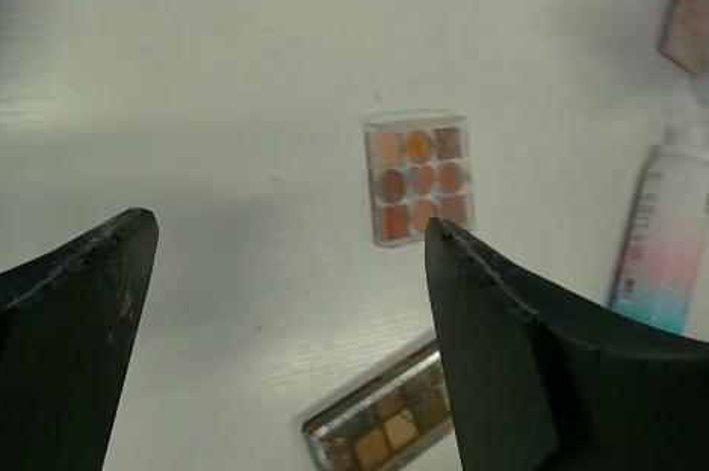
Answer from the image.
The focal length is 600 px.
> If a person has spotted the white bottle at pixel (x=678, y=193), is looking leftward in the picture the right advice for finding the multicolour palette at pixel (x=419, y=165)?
yes
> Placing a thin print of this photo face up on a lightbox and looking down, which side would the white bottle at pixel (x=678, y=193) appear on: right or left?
right
